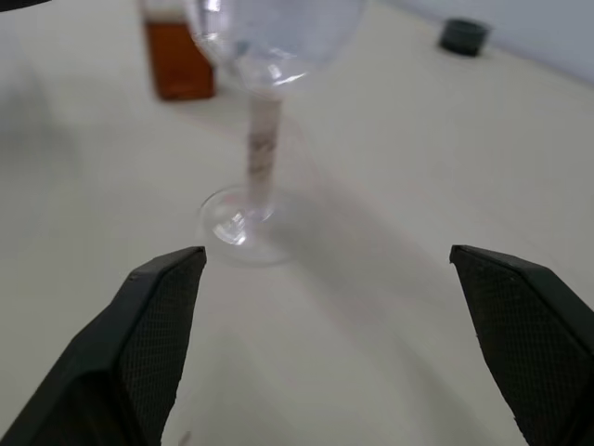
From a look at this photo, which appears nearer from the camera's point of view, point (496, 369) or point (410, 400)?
point (496, 369)

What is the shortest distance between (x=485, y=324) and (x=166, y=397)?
0.07 meters

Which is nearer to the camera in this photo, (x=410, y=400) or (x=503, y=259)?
(x=503, y=259)

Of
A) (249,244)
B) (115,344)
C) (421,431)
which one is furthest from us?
(249,244)

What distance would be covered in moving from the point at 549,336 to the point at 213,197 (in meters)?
0.20

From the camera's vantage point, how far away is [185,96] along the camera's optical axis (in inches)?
12.31

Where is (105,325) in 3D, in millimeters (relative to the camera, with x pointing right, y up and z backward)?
(-32, -17, -62)

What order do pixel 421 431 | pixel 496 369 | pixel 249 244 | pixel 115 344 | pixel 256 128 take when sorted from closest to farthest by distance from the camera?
pixel 115 344 → pixel 496 369 → pixel 421 431 → pixel 256 128 → pixel 249 244

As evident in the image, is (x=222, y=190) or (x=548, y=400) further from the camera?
(x=222, y=190)

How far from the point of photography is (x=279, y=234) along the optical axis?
8.52 inches

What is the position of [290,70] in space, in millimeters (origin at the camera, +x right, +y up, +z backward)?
(-1, 61, -142)

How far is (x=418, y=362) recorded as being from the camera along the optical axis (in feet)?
0.48

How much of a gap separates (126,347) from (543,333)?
0.07m

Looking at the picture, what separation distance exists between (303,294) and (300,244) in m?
0.04

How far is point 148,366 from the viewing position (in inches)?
2.56

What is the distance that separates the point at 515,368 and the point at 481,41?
22.58 inches

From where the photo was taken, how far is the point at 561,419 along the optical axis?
62 millimetres

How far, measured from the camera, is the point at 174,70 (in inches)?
11.63

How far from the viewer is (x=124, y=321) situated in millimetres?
63

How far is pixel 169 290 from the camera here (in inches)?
2.98

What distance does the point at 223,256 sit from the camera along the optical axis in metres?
0.20

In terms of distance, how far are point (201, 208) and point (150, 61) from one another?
14.9cm

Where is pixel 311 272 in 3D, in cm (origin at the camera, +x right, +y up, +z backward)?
(1.0, -2.5, -19.9)
